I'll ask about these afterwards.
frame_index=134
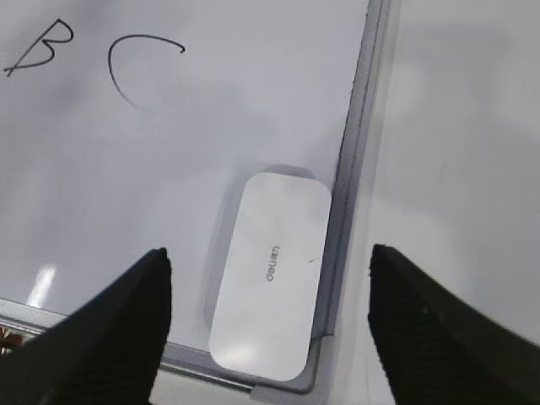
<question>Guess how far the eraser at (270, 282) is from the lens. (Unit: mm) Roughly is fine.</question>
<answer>259 mm</answer>
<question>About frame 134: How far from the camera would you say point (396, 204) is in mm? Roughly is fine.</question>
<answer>314 mm</answer>
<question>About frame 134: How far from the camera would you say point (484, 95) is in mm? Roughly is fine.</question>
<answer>341 mm</answer>
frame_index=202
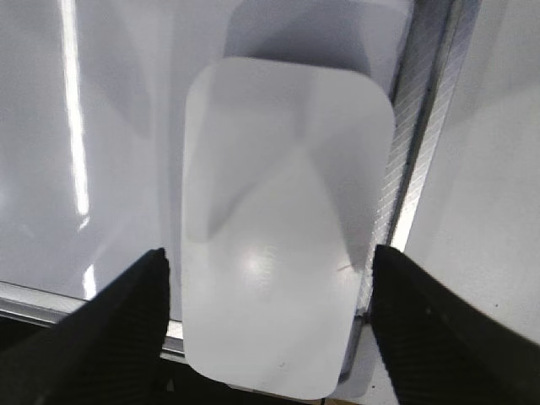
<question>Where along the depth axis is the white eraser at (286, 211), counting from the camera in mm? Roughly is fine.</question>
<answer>129 mm</answer>
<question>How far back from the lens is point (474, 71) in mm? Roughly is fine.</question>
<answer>141 mm</answer>
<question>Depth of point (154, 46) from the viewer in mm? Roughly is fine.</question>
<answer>149 mm</answer>
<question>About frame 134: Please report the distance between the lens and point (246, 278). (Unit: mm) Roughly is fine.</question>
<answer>261 mm</answer>
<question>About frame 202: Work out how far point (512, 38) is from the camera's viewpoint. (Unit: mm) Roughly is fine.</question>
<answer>135 mm</answer>
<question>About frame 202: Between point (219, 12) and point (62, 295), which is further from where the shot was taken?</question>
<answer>Point (62, 295)</answer>
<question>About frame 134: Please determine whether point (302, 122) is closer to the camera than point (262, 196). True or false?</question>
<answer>False</answer>
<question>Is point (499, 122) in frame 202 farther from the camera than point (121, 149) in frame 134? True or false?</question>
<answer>False</answer>
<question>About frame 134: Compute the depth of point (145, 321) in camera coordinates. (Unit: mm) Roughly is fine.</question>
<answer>98 mm</answer>
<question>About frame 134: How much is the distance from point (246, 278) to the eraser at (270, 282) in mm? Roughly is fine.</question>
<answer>15 mm</answer>
